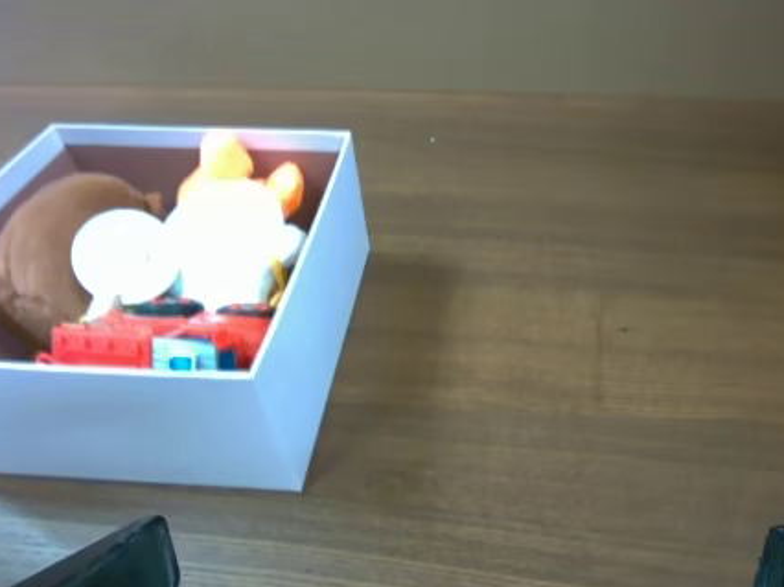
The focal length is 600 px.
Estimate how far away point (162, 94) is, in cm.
59.9
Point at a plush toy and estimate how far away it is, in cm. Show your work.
Location: (34, 297)
Endpoints: (4, 322), (114, 177)
Apparent span = √((114 − 4)² + (322 − 177)²) = 182 px
Actual span ≈ 9.7 cm
Depth = focal length × actual span / apparent span = 600 × 9.7 / 182 = 32.0 cm
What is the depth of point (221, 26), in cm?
56.9
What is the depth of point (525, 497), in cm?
29.6
